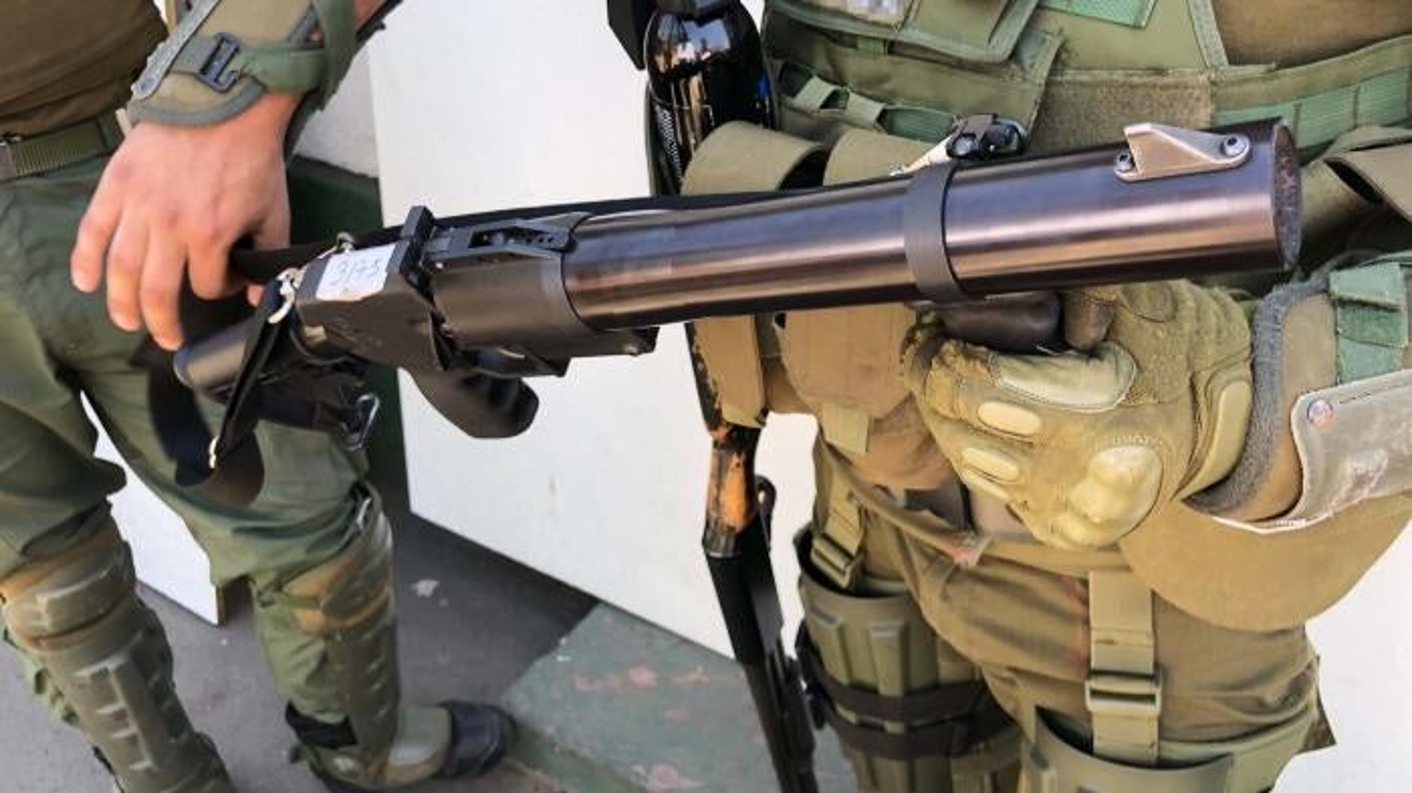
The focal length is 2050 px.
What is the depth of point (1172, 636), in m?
1.024
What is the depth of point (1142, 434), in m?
0.852
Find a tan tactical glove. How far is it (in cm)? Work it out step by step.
Position in the image: (1094, 410)
Edge pixels: (940, 442), (1247, 378)
Size in pixels = √((1247 − 940)² + (442 − 378)²) = 314 px
True size ≈ 13.1 cm
Depth = focal length × true size ÷ size in pixels = 2050 × 13.1 ÷ 314 = 85.5 cm
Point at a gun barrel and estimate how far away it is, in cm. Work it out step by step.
Position in the image: (945, 237)
Edge pixels: (563, 273), (1296, 200)
Size in pixels = √((1296 − 563)² + (273 − 200)²) = 737 px
True size ≈ 27.8 cm
Depth = focal length × true size ÷ size in pixels = 2050 × 27.8 ÷ 737 = 77.3 cm
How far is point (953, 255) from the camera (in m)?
0.771
